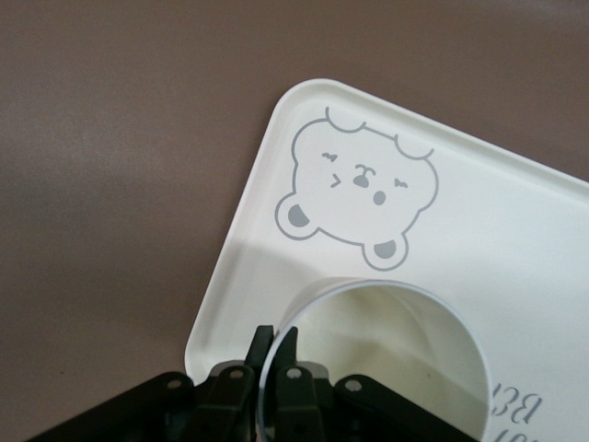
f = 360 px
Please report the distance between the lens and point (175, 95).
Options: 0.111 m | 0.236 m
0.236 m
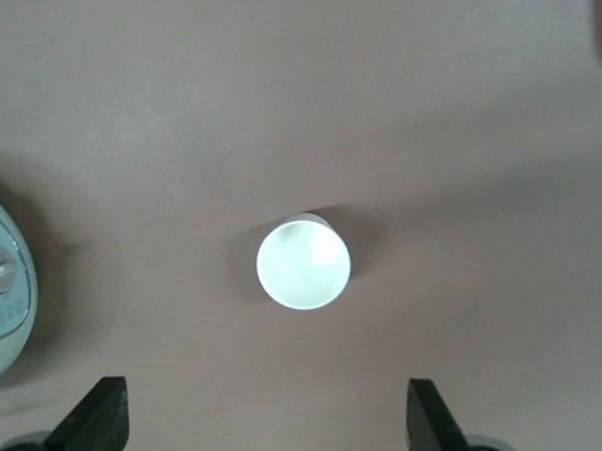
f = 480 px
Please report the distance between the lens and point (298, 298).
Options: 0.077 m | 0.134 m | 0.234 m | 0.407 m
0.407 m
